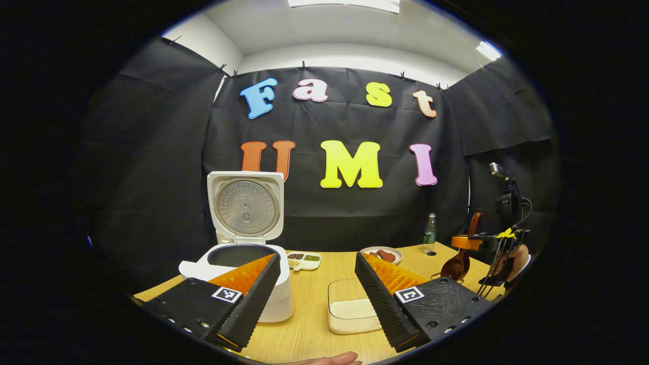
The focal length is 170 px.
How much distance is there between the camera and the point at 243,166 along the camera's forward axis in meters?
0.794

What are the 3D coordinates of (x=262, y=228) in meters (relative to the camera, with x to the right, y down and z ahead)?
(-0.184, 0.144, 0.446)

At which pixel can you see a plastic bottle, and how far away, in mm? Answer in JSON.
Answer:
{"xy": [429, 233], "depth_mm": 557}

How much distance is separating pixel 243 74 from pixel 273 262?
1.295 meters

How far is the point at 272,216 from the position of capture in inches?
17.63

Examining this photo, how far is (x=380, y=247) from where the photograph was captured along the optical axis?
2.198 feet

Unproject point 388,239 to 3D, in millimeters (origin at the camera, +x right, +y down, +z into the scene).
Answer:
(359, 336, 812)

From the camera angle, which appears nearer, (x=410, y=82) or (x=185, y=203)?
(x=185, y=203)

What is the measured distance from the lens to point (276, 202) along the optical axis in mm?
441

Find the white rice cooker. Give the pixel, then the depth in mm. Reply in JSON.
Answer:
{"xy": [281, 297], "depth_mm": 207}

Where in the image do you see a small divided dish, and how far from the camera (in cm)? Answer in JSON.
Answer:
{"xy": [303, 260], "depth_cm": 57.4}

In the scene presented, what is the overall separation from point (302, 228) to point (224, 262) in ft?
1.702

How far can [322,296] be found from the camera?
34.8 centimetres

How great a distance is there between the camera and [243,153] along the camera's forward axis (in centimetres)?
79.6

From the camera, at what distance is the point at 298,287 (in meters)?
0.389

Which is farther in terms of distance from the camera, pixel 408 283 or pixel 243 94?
pixel 243 94

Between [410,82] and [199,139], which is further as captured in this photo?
[410,82]

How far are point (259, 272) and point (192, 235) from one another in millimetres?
880

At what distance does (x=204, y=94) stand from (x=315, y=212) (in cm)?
107.5

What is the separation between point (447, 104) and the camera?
2.558 ft
